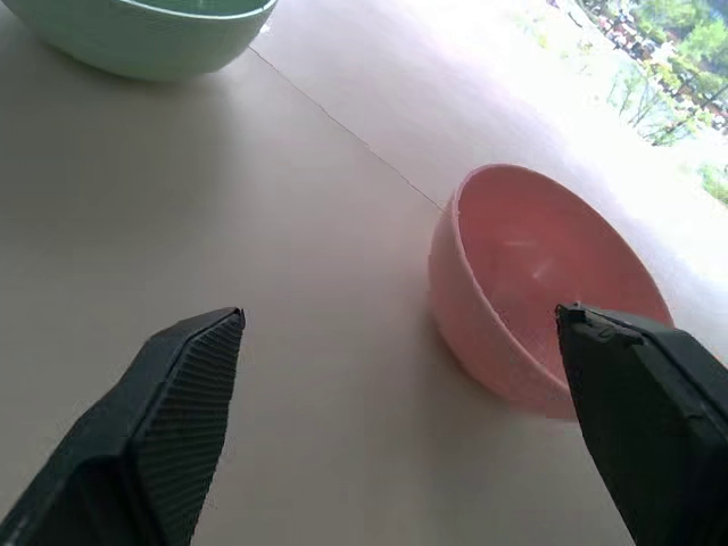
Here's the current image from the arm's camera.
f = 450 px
Question: Depth to point 325,35, please.
(A) 16.7 cm
(B) 35.2 cm
Answer: B

Question: What's the z-distance of point 496,211 from the camera?
(A) 53.9 cm
(B) 25.5 cm
Answer: B

Question: what is distance of point 163,502 to the camera
(A) 4.1 cm
(B) 6.3 cm
Answer: B

Question: How much distance lies between point 325,35 and point 390,436, point to point?
(A) 47.8 cm
(B) 30.6 cm
(C) 19.5 cm
Answer: B

Question: Tell me how far into the scene point 411,482 sits, measured from the camera.
(A) 26.6 cm
(B) 12.3 cm
(C) 8.3 cm
(D) 18.1 cm
Answer: D

Question: Judge whether point 716,373 lies more than 4.4 cm away from the camera.
(A) Yes
(B) No
Answer: A

Question: So how far away from us is point 390,436 in this picture?
(A) 18.8 cm
(B) 40.1 cm
Answer: A

Question: Determine the distance from point 386,148 to point 411,482.
(A) 37.0 cm
(B) 20.8 cm
(C) 65.7 cm
(D) 116.8 cm
Answer: B

